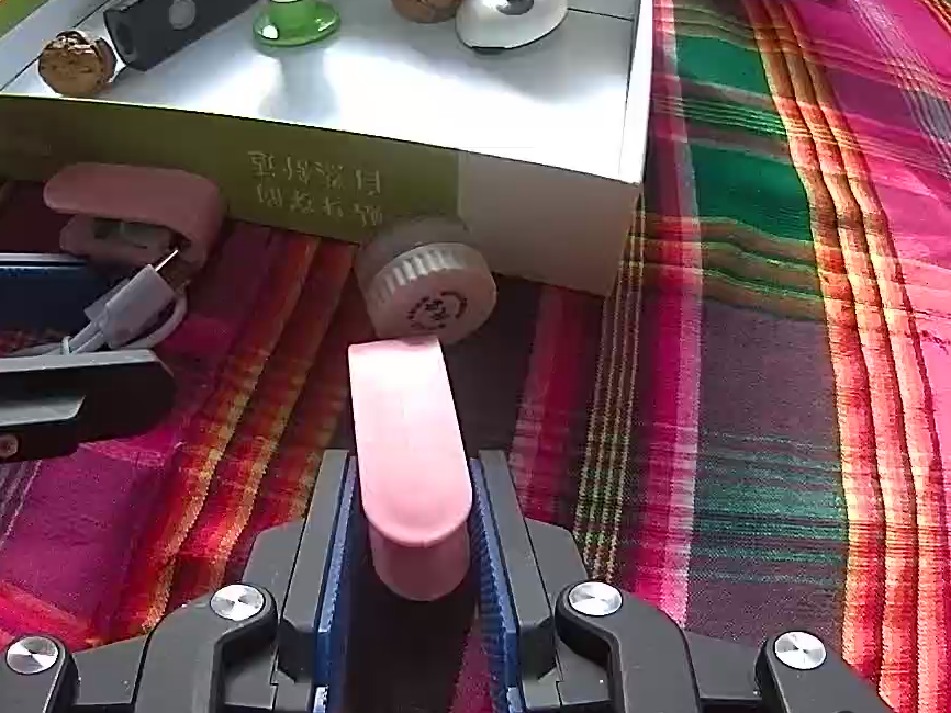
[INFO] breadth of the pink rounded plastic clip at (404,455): 0.7 inches.
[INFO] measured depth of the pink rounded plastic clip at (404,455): 4.2 inches.
